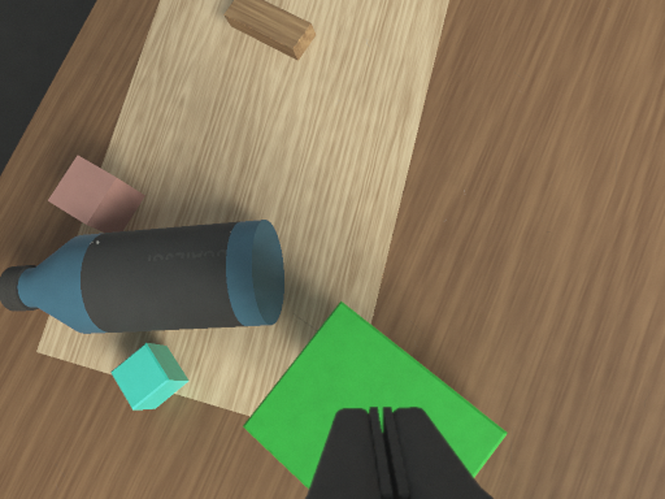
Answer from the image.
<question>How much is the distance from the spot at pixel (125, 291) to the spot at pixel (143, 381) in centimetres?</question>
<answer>5.9</answer>
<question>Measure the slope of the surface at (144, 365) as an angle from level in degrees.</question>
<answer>0</answer>
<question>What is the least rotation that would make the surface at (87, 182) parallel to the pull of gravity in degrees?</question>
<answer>90</answer>
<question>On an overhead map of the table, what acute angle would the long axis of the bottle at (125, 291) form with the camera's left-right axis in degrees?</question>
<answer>1</answer>
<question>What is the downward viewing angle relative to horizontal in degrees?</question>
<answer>72</answer>
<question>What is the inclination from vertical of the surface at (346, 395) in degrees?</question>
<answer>90</answer>
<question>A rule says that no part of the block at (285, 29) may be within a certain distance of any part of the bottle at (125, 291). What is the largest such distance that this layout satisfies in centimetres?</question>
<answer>13.2</answer>
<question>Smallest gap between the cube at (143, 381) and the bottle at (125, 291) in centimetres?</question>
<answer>0.7</answer>
